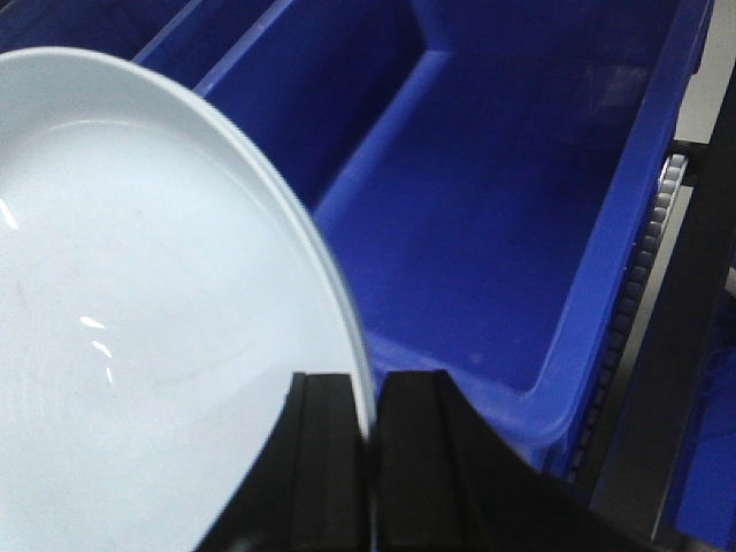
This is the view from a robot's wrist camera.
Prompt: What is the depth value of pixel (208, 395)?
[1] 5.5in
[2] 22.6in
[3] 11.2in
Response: 1

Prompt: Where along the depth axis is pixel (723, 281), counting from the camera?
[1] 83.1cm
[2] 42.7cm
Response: 2

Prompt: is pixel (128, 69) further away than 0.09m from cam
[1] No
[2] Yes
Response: 2

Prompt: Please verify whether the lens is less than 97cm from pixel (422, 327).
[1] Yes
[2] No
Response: 1

